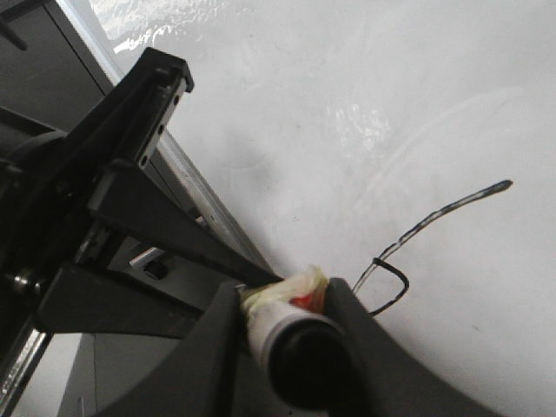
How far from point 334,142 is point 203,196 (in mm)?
124

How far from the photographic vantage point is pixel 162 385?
0.07 meters

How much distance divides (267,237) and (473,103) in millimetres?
142

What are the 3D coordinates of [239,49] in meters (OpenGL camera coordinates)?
(-0.031, 0.111, -0.315)

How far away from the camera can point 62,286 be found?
0.15 metres

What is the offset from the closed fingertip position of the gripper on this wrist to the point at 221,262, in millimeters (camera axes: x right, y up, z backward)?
(-21, 11, -25)

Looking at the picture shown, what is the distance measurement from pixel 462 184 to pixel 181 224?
0.12 m

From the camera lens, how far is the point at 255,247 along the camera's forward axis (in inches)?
11.04

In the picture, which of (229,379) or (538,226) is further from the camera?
(538,226)

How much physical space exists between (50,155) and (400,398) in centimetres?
13.0

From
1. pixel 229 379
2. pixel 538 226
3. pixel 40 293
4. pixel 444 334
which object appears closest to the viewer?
pixel 229 379

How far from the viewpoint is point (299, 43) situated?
0.889 ft

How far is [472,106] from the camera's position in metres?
0.19

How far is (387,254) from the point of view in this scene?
8.40 inches

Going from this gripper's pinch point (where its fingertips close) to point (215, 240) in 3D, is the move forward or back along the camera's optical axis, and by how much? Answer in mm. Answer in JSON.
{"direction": "forward", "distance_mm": 28}

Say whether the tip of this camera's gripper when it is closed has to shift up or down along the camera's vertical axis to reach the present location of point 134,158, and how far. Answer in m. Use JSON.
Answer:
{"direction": "up", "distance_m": 0.048}

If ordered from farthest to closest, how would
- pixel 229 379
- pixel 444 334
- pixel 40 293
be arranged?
pixel 444 334 → pixel 40 293 → pixel 229 379

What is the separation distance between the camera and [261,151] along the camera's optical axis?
28.6 cm

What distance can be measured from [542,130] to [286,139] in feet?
0.47

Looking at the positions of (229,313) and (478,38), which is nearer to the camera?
(229,313)

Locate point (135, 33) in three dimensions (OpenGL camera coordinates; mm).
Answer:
(-147, 167, -431)

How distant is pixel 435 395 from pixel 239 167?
0.25 m

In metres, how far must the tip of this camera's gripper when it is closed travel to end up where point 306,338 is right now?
0.04

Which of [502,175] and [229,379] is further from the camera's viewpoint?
[502,175]

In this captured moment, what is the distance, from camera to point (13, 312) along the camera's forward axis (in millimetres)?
141

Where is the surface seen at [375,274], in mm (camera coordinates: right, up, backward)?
(48, -38, -217)

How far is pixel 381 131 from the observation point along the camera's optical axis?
222mm
